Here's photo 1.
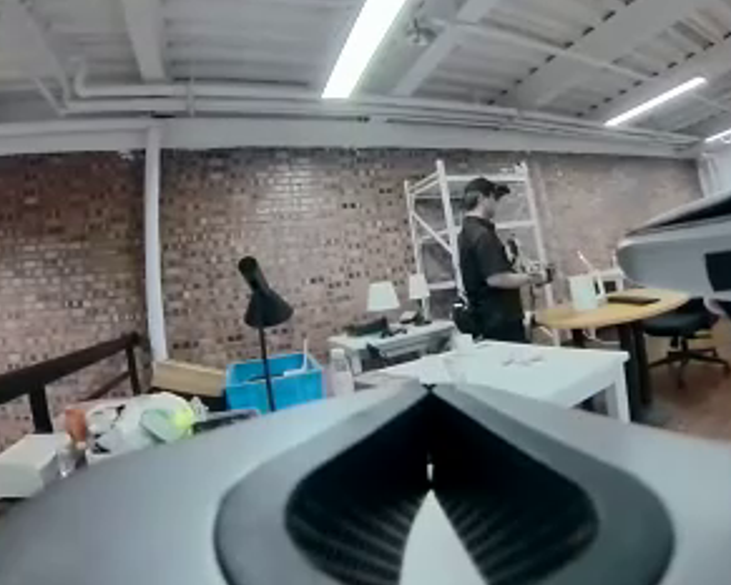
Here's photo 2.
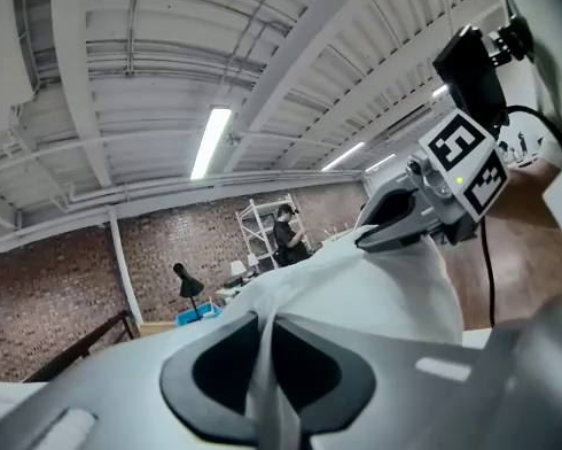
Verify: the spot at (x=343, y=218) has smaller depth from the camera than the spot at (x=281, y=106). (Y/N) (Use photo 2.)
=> N.
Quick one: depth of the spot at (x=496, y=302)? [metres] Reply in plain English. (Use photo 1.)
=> The photo places the spot at (x=496, y=302) at a depth of 2.11 m.
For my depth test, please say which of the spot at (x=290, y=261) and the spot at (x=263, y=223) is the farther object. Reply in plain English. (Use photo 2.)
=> In terms of distance to the camera, between the spot at (x=290, y=261) and the spot at (x=263, y=223) the larger belongs to the spot at (x=263, y=223).
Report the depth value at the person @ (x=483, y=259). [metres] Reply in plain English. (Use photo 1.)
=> The camera sees the person @ (x=483, y=259) at a depth of 2.09 m.
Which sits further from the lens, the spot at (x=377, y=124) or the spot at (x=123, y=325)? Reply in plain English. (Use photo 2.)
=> Of the two, the spot at (x=123, y=325) and the spot at (x=377, y=124), the farther is the spot at (x=377, y=124).
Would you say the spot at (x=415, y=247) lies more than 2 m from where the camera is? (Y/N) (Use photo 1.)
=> Y.
